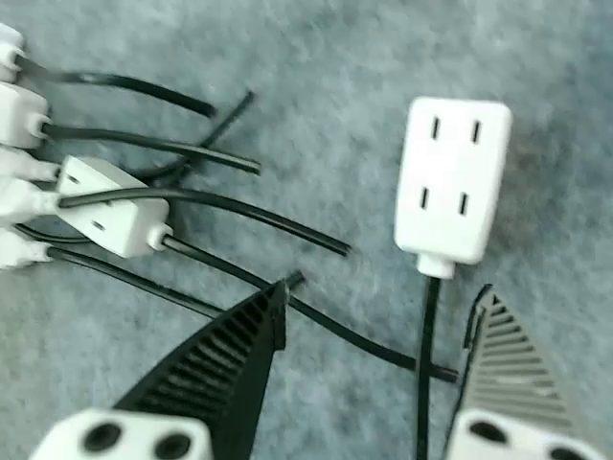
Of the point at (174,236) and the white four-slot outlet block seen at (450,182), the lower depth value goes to the white four-slot outlet block seen at (450,182).
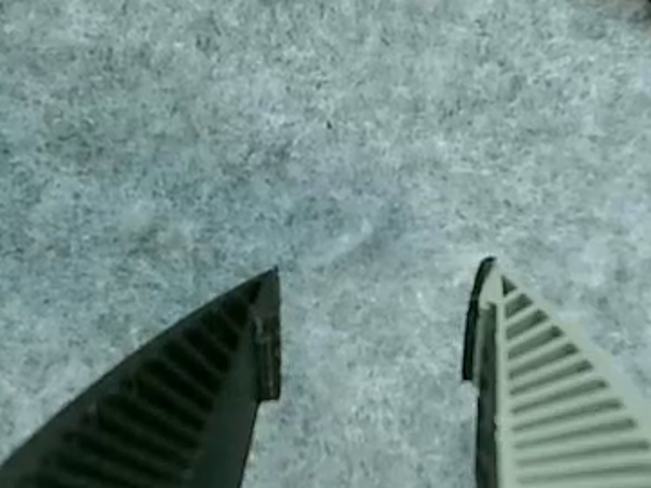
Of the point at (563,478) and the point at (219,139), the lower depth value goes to the point at (563,478).
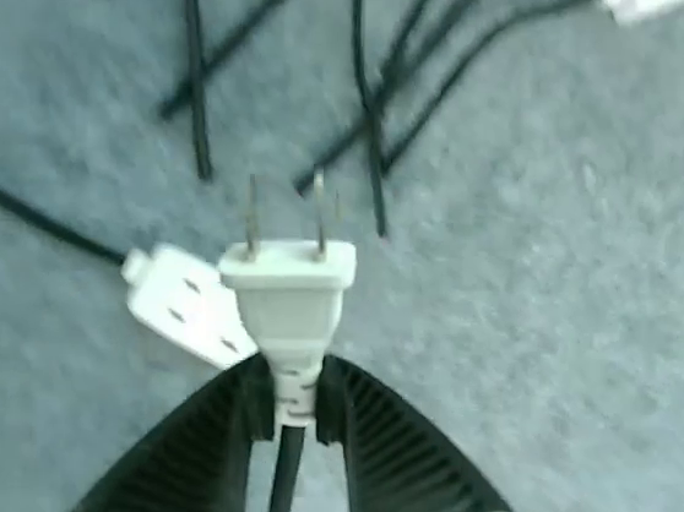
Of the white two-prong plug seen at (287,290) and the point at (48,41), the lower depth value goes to the white two-prong plug seen at (287,290).
